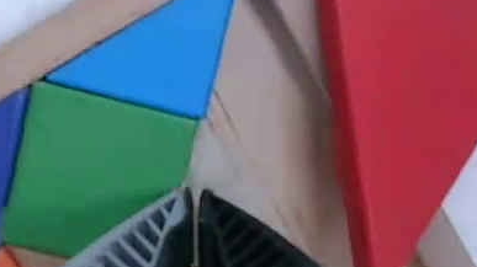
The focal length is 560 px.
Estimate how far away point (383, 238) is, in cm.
11.2
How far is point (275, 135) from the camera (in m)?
0.127
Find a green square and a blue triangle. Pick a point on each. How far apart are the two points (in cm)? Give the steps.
Green square: pixel (97, 156), depth ~ 11.8 cm
Blue triangle: pixel (158, 64), depth ~ 11.8 cm
Offset in the image plane ~ 2.3 cm
Depth offset = 11.8 - 11.8 = 0.0 cm
Straight-line distance = sqrt(offset in the image plane**2 + depth offset**2) = sqrt(2.3**2 + 0.0**2) = 2.3 cm
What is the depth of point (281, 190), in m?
0.128
